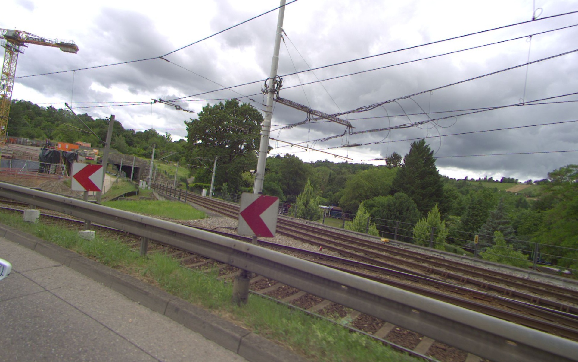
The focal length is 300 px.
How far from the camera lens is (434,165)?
208 feet

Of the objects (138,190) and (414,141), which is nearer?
(138,190)

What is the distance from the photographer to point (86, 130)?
17377mm

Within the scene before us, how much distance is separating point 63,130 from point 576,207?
138 ft

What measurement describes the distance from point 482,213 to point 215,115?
55571 mm

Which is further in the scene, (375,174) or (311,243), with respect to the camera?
(375,174)

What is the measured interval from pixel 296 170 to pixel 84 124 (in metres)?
52.2

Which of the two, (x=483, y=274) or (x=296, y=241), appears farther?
(x=296, y=241)

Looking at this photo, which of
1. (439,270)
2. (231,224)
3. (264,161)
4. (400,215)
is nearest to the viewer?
(439,270)

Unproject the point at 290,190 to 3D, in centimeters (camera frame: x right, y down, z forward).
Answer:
(9, 28, 6875)

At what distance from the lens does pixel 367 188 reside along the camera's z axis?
62.3 m

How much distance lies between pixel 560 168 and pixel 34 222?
45354 millimetres

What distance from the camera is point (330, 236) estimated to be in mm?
17406

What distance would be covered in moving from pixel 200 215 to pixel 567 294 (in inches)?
700

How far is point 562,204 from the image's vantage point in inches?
1241

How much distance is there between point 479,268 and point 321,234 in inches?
328

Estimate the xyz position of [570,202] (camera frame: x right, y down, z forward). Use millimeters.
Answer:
(29556, 1320, 31381)

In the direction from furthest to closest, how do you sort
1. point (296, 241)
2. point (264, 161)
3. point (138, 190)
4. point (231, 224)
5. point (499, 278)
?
point (138, 190) > point (231, 224) > point (264, 161) > point (296, 241) > point (499, 278)

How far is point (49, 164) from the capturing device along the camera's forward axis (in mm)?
53955

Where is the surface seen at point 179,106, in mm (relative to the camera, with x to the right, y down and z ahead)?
(-3855, -2775, 10370)

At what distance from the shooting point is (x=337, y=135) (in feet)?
63.5

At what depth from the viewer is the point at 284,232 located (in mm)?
15694

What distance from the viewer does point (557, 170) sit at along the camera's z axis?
33.4m
